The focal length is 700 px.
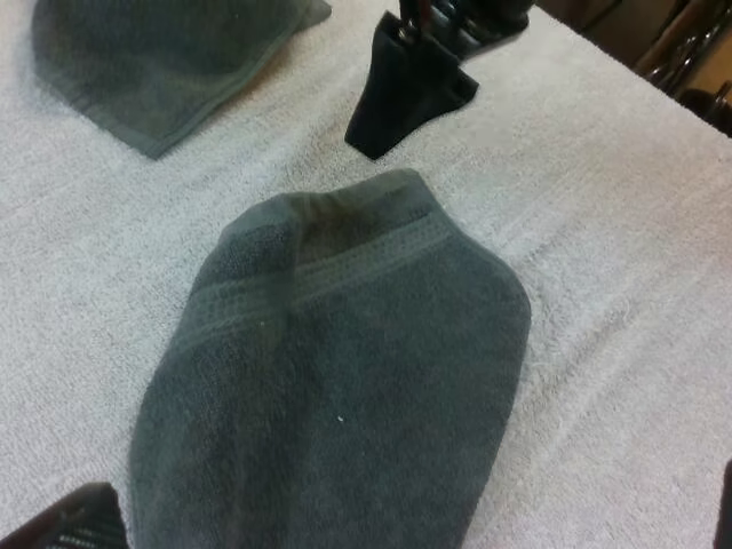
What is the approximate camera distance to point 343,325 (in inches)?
17.03

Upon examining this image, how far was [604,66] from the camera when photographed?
63.2cm

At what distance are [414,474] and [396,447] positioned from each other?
0.018 metres

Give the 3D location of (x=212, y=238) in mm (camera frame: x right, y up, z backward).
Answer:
(-111, 32, -459)

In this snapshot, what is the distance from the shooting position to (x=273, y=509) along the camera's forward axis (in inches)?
14.07

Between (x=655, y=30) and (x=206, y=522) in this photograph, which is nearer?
(x=206, y=522)

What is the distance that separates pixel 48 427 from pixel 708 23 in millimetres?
1153

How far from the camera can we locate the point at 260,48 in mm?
543

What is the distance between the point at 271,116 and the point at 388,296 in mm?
177

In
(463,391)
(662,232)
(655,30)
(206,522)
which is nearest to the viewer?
(206,522)

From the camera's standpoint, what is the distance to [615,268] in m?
0.507

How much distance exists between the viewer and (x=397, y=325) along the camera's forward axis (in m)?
0.441

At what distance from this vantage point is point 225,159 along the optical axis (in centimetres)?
49.7

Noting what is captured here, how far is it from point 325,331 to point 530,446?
0.466ft

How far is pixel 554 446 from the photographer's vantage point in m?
0.425

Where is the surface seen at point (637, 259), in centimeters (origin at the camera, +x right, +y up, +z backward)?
(18.9, 2.0, -51.6)

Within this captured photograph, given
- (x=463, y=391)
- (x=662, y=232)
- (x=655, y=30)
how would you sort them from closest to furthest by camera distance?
(x=463, y=391), (x=662, y=232), (x=655, y=30)

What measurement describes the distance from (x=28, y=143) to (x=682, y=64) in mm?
1081

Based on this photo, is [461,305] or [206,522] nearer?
[206,522]

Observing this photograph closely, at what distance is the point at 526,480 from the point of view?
41.0cm

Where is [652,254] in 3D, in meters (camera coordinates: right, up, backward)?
(0.202, 0.024, -0.520)

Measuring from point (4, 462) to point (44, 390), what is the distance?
0.140 feet
